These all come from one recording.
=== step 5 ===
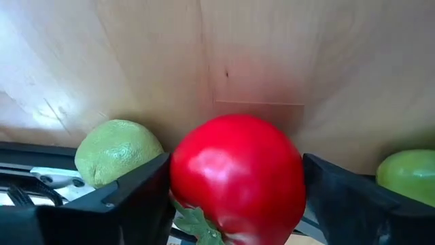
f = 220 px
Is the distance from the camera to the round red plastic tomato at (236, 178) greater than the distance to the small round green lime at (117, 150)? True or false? False.
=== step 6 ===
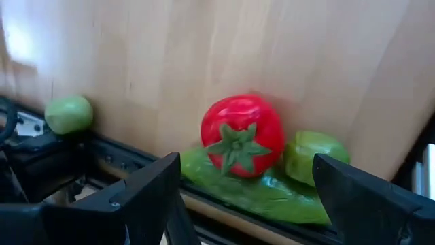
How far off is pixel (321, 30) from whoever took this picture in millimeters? 177
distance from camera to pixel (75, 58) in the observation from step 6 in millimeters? 273
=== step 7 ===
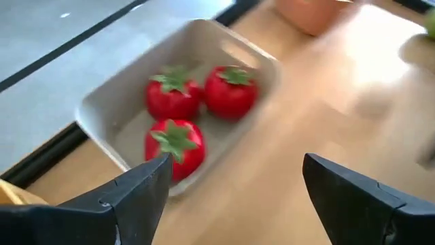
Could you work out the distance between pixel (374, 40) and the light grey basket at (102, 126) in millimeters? 464
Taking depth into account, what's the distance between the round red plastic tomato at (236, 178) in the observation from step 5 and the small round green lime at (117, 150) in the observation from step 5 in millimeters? 84
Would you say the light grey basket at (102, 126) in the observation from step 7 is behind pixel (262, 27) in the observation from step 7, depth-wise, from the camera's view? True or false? False.
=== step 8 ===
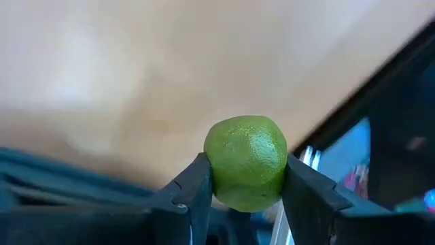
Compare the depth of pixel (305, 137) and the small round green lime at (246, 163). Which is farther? pixel (305, 137)
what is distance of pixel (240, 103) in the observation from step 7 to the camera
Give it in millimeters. 272
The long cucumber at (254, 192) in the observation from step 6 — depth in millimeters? 195
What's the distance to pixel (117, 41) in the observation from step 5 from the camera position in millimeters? 106
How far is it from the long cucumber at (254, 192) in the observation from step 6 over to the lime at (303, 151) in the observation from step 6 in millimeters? 56
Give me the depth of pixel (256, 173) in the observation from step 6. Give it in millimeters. 182
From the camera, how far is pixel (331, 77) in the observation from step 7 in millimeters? 351
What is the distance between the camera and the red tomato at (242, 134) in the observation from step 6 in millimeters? 170
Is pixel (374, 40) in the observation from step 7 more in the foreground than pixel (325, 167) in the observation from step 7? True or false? False.
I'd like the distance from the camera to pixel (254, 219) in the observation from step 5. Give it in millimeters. 79
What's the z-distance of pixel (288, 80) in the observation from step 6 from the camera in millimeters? 197
